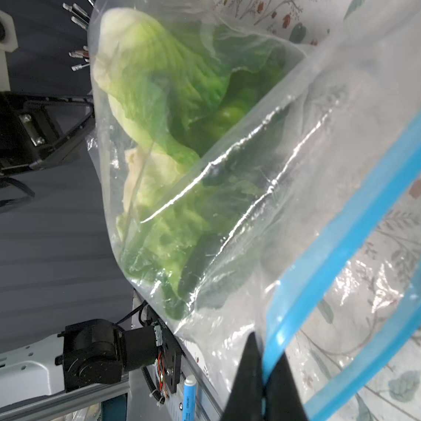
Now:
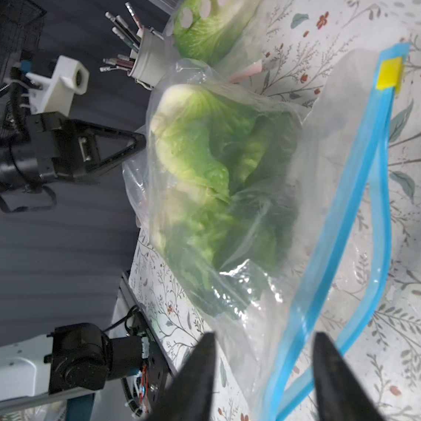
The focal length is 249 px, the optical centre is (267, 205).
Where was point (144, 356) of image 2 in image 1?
[158, 343]
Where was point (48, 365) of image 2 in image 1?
[60, 366]
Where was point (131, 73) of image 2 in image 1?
hidden
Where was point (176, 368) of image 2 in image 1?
[189, 350]
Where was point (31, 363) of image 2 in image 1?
[43, 366]
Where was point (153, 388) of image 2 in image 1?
[169, 372]
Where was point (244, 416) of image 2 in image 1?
hidden
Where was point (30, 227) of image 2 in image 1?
[37, 242]
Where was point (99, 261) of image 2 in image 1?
[110, 266]
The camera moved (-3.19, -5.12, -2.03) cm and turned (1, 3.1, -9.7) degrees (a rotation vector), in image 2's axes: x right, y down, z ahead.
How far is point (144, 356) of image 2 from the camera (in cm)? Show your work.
Same point in image 1: (158, 343)
Lens distortion: small, but non-square pixels can throw off triangulation
Depth by eye ≈ 44.7 cm
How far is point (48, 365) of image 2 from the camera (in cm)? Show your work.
Same point in image 1: (60, 366)
Lens distortion: small, but non-square pixels can throw off triangulation
Depth by eye ≈ 35.4 cm
